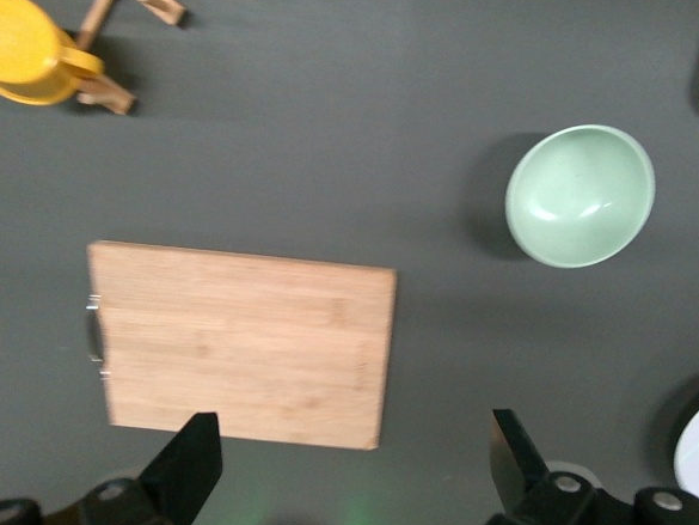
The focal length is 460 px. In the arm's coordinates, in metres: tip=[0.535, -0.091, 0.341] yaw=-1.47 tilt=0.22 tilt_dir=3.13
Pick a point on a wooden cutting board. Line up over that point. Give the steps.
Wooden cutting board: pixel (271, 343)
Going straight down, the gripper lands at: (384, 224)
Offset right in the image ≈ -0.131 m
Offset up in the image ≈ -0.135 m
Image right, in the arm's axes = (cos(yaw), sin(yaw)) = (cos(-1.47), sin(-1.47)) = (0.101, -0.995)
Image up, in the arm's axes = (-sin(yaw), cos(yaw)) = (0.995, 0.101)
Move = offset right × image right + offset up × image up = -0.131 × (0.101, -0.995) + (-0.135) × (0.995, 0.101) = (-0.148, 0.117) m
Target = tip + move = (0.535, -0.091) + (-0.148, 0.117) = (0.387, 0.026) m
Distance to move = √((-0.148)² + 0.117²) = 0.189 m
Already lined up (within 0.02 m)? 0.189 ≥ 0.02, so no
